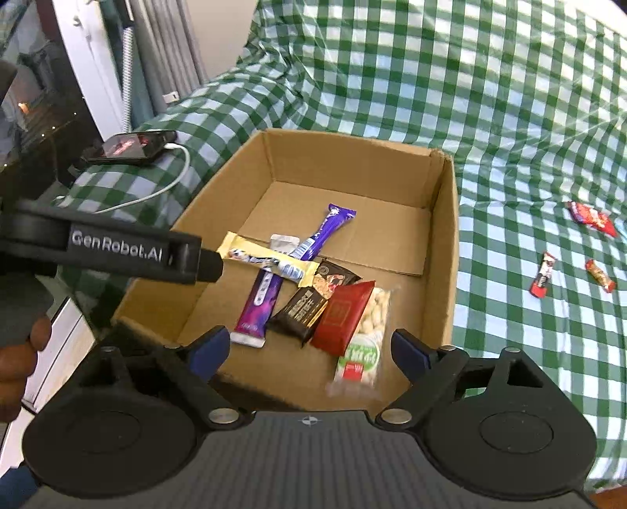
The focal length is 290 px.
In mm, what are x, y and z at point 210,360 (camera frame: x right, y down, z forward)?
(-42, 42, 116)

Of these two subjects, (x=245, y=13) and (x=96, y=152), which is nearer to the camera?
(x=96, y=152)

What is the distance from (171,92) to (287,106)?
16.77 inches

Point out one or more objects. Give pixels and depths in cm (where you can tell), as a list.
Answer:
- checked cloth (431, 78): 51.0 cm
- snacks (301, 293): 33.5 cm
- box (444, 251)

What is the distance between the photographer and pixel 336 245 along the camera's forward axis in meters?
0.397

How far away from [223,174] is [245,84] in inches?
12.11

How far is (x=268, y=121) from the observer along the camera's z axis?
0.552m

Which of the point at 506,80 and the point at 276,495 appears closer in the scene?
the point at 276,495

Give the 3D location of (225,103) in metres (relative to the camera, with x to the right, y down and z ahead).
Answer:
(-0.159, -0.298, 0.478)

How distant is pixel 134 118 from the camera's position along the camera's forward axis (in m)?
0.727

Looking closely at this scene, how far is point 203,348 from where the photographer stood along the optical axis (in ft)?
0.364

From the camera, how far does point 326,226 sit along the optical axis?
1.238ft

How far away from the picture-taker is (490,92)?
1.527 ft

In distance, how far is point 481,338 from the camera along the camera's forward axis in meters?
0.314

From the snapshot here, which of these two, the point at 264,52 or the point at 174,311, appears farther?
the point at 264,52

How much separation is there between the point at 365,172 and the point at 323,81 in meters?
0.350

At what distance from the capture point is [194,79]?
2.857ft

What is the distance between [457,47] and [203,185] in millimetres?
587
